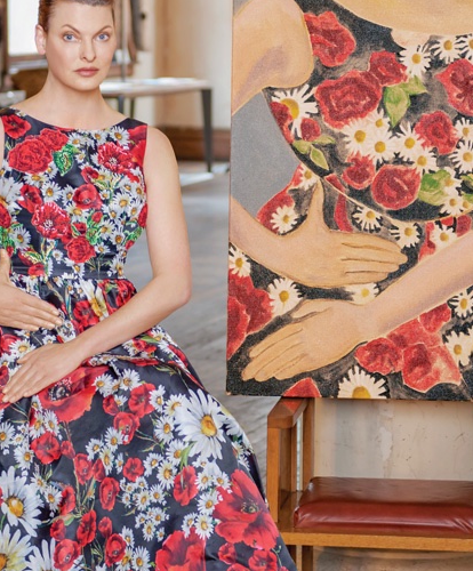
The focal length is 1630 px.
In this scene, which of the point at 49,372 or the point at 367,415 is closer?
the point at 49,372

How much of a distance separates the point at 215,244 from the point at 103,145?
7593 mm

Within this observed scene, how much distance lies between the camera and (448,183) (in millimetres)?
3601

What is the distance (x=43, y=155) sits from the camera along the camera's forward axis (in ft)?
10.4

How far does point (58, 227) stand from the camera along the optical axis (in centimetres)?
317

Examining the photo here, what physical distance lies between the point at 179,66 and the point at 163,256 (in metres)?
12.9

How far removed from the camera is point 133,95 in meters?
13.2

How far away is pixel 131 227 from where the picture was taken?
3230 millimetres

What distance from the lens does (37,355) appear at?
3.10 metres

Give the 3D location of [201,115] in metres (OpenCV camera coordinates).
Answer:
(-0.34, -1.65, 15.85)

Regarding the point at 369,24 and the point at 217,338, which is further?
the point at 217,338

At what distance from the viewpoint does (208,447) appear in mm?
3059

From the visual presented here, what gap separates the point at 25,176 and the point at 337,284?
2.69 ft

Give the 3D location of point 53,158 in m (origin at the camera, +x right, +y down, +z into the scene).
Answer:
(-0.36, -0.25, 3.18)

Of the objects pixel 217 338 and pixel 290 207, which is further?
pixel 217 338

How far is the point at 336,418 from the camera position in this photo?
3.92 m

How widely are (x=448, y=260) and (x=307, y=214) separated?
1.07 feet

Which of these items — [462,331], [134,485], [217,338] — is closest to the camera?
[134,485]

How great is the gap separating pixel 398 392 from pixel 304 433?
390 millimetres

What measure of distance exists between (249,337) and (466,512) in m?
0.61

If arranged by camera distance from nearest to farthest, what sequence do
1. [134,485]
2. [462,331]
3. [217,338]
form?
[134,485] < [462,331] < [217,338]

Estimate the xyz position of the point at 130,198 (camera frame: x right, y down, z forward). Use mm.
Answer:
(-207, -172, 3203)

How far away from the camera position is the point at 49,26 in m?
3.15
